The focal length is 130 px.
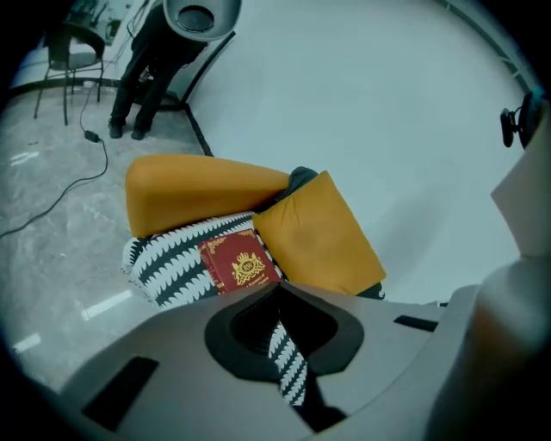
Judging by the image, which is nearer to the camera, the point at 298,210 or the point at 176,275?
the point at 176,275

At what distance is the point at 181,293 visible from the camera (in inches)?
8.89

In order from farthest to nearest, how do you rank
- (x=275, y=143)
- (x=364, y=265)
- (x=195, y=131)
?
1. (x=195, y=131)
2. (x=275, y=143)
3. (x=364, y=265)

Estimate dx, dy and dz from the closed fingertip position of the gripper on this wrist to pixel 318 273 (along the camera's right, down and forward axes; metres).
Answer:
(0.135, 0.131, 0.306)

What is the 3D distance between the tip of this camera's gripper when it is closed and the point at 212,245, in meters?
0.235

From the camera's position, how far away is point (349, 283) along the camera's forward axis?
0.400 meters

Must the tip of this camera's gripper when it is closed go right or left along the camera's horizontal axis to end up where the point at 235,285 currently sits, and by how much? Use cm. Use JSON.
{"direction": "left", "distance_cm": 10.2}

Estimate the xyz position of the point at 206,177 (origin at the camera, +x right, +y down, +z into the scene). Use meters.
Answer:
(-0.143, -0.086, 0.241)

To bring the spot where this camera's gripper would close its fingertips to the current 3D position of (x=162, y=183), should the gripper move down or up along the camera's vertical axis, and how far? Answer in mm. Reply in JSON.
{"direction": "up", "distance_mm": 113}

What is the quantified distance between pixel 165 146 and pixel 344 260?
1.291 meters

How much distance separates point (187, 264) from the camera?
0.263m

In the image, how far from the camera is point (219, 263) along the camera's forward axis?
27.9cm

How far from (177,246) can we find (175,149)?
0.944 meters

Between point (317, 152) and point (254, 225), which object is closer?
point (254, 225)

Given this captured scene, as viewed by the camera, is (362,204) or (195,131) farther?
(195,131)

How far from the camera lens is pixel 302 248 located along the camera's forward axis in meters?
0.442

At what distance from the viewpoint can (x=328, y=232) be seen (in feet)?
1.446

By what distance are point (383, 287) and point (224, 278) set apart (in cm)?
84.0

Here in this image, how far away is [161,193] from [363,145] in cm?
75.6

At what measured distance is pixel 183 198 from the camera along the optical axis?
0.221 meters

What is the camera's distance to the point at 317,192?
482 mm

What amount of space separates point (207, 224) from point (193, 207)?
0.101 metres

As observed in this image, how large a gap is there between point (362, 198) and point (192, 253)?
0.713 m

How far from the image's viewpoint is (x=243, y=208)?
1.566ft

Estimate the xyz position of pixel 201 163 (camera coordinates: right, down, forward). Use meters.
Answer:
(-0.155, -0.117, 0.234)

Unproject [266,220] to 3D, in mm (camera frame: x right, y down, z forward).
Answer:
(-36, 4, 479)

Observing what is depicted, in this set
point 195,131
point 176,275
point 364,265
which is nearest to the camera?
point 176,275
